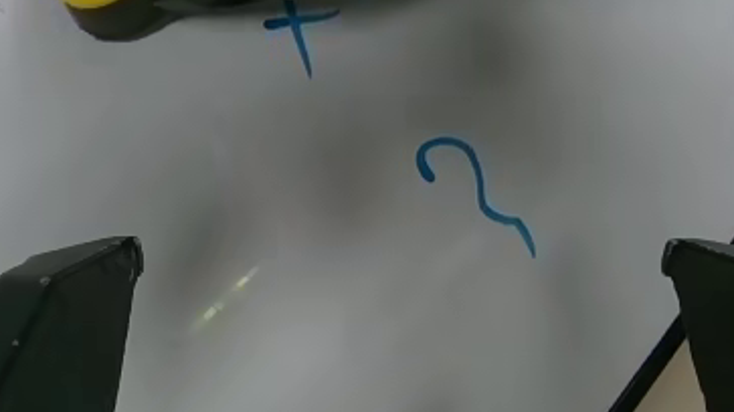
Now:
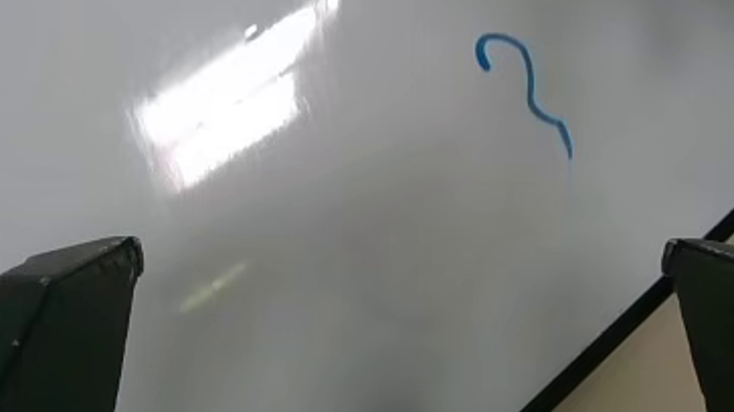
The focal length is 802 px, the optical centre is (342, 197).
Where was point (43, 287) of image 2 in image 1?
on the gripper
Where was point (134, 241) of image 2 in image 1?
on the gripper
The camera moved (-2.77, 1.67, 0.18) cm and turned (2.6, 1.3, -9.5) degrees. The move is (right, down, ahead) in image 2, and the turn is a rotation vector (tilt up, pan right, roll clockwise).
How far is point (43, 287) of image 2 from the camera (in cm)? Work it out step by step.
In image 1: it moves with the camera, so can't triangulate
Estimated depth ~ 7.4 cm
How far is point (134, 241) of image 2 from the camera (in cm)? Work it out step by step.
In image 1: it moves with the camera, so can't triangulate
Estimated depth ~ 10.3 cm
